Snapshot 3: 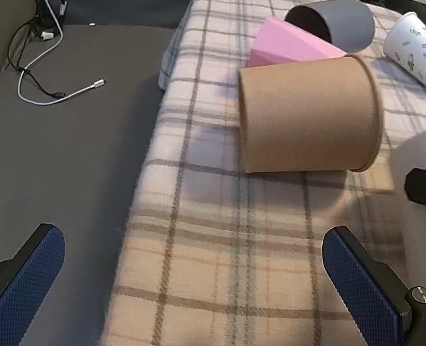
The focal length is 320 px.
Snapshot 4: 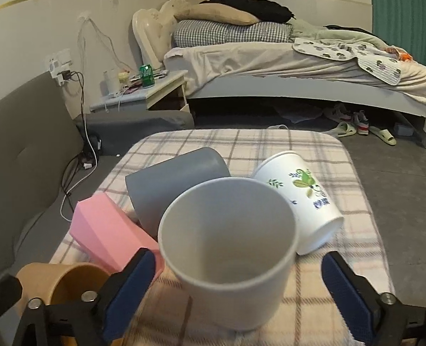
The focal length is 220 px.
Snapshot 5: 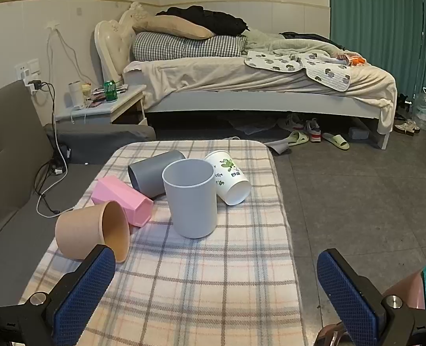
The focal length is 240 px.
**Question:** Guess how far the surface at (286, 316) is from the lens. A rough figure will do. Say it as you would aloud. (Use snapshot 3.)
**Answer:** seventeen centimetres

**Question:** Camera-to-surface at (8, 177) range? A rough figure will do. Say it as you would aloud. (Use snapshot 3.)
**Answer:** forty-six centimetres

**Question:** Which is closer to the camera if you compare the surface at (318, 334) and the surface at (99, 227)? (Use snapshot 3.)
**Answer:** the surface at (318, 334)

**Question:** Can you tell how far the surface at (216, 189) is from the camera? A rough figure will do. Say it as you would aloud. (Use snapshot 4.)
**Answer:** fourteen centimetres

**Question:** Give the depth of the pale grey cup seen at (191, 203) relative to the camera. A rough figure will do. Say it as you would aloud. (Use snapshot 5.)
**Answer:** thirty-two centimetres

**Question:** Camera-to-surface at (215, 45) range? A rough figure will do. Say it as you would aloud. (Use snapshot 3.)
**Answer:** thirty-five centimetres

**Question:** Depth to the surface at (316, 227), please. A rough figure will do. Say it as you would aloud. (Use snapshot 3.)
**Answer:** twenty-one centimetres

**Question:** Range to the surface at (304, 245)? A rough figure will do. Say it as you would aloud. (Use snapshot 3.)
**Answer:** twenty centimetres

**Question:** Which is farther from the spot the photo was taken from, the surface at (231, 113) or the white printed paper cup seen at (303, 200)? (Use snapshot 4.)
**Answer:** the surface at (231, 113)

